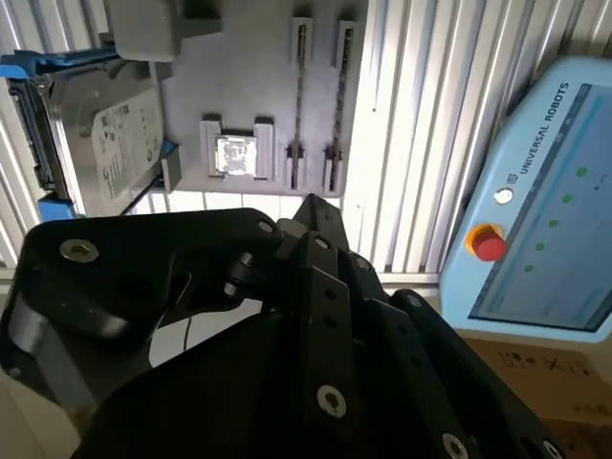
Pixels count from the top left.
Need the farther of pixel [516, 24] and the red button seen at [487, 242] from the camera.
The red button seen at [487, 242].

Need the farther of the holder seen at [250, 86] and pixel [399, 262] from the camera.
Pixel [399, 262].

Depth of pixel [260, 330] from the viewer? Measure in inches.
3.2 in.

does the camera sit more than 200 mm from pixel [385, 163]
Yes.

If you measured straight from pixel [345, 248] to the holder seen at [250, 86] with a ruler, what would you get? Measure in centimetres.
24.1 cm.

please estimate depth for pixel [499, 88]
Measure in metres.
0.337 m.

